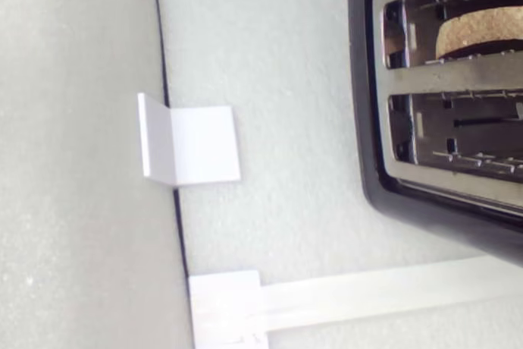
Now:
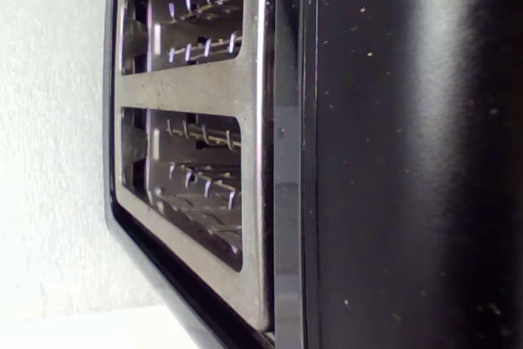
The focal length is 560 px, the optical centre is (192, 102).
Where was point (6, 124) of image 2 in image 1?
[267, 119]
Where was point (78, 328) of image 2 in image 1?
[354, 281]
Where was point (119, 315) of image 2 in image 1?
[384, 270]
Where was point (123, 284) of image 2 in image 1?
[383, 245]
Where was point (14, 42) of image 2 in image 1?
[262, 52]
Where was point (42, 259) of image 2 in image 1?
[314, 226]
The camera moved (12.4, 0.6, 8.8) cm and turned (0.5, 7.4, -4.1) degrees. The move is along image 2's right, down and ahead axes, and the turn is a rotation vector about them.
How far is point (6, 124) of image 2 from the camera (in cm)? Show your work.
Same point in image 1: (267, 119)
Lens distortion: small
Without the rotation = (267, 119) rotated by (-0.5, -7.4, 4.1) degrees = (193, 126)
Disparity in x = 193 - 6 = 187 px
Pixels from centre = 193 - 192 = 1 px
Depth = (focal length * move right - pixels from centre * move ahead) / disparity = (560 * 12.4 - 1 * 8.8) / 187 = (6944 - 8.8) / 187 = 6935.2 / 187 = 37.1 cm
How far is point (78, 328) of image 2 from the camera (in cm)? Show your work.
Same point in image 1: (354, 281)
Lens distortion: small
Without the rotation = (354, 281) rotated by (-0.5, -7.4, 4.1) degrees = (266, 290)
Disparity in x = 266 - 78 = 188 px
Pixels from centre = 266 - 192 = 74 px
Depth = (focal length * move right - pixels from centre * move ahead) / disparity = (560 * 12.4 - 74 * 8.8) / 188 = (6944 - 651.2) / 188 = 6292.8 / 188 = 33.5 cm
